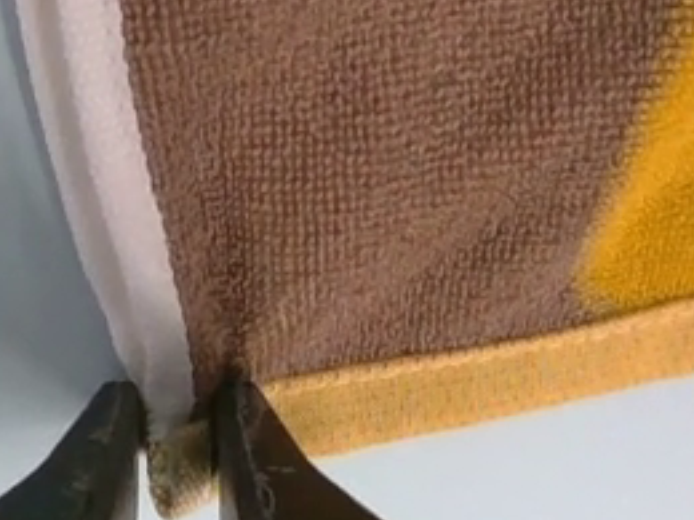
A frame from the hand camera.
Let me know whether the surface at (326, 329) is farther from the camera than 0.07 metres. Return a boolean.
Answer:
True
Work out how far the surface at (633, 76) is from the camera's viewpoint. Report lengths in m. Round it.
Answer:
0.16 metres
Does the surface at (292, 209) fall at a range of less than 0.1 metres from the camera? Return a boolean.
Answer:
False
